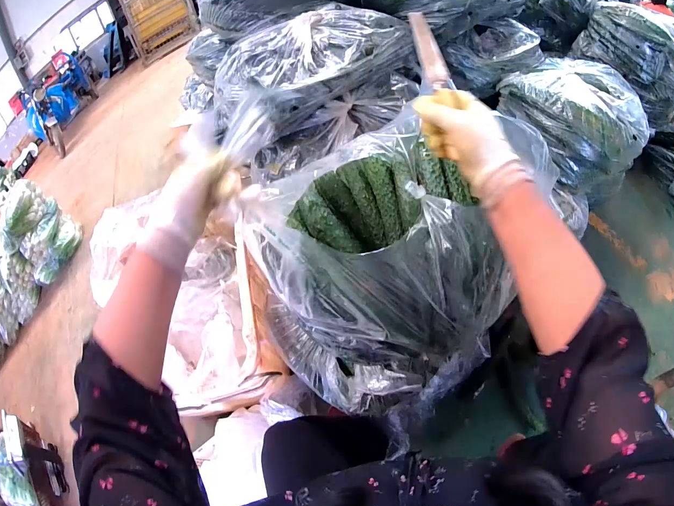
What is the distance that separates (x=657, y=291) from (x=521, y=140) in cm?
100.9

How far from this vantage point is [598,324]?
209 mm

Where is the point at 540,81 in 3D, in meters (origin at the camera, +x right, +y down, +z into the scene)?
(0.492, -0.444, 0.637)

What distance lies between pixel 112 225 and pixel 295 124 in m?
0.646

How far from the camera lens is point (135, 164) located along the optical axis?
187.7cm

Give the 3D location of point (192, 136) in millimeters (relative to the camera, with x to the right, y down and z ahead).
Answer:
(-909, -699, 1804)

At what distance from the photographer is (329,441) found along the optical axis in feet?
1.637

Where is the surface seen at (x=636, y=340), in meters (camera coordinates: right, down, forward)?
(0.260, 0.080, 0.194)

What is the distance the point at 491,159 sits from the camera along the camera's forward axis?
0.286 meters

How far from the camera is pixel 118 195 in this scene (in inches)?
68.63

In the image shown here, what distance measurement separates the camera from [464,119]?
0.295 meters

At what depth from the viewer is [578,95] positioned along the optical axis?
0.567 m

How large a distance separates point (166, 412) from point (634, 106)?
1.072m

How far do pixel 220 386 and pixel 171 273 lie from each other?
392 mm

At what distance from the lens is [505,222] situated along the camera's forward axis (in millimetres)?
293

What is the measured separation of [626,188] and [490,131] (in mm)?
1395

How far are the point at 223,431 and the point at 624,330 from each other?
2.725 feet

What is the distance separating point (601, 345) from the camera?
7.92 inches
